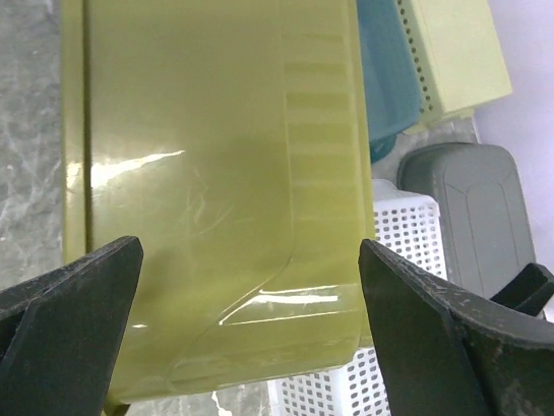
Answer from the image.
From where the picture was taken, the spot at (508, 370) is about 5.7 cm away.
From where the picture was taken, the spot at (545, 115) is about 70.2 cm away.
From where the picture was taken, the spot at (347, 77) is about 21.3 cm away.
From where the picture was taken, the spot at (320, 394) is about 44.8 cm away.
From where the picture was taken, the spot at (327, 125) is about 20.9 cm away.
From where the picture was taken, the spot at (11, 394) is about 7.4 cm away.
